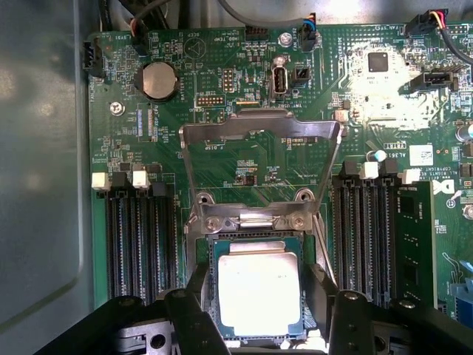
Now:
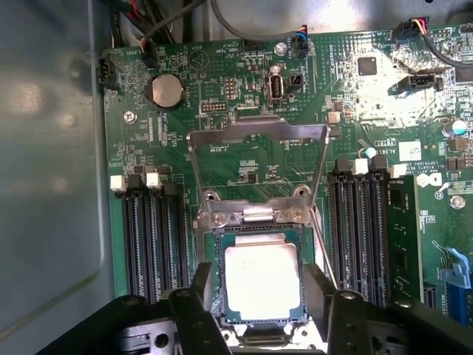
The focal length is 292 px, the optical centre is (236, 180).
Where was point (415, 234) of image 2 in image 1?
[430, 246]
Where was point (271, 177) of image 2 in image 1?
[271, 180]
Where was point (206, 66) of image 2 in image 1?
[203, 55]
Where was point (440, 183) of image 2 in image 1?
[452, 191]
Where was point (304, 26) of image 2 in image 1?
[313, 15]
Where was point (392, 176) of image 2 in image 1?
[404, 182]
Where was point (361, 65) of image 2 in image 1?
[371, 60]
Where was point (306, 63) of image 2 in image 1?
[312, 56]
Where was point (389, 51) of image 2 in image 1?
[401, 46]
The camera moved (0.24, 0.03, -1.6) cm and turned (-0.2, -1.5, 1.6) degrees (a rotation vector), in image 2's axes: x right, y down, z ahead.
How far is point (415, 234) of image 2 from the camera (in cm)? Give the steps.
Match in image 1: (430, 246)
Lens distortion: small
With the camera's turn undone = (430, 246) rotated by (0.2, 1.5, -1.6) degrees = (443, 240)
Shift in x = 443 − 415 = 28 px
Pixels from centre = 443 − 236 = 207 px
Depth = (focal length × move right − pixels from centre × move ahead) ÷ shift = (292 × 0.24 − 207 × (-1.6)) ÷ 28 = (70.08 − (-331.2)) ÷ 28 = 401.28 ÷ 28 = 14.3 cm
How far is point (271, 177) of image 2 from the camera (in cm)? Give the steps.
Match in image 1: (271, 180)
Lens distortion: small
With the camera's turn undone = (271, 180) rotated by (0.2, 1.5, -1.6) degrees = (279, 178)
Shift in x = 279 − 271 = 8 px, too small to triangulate
Depth ≈ 17.7 cm
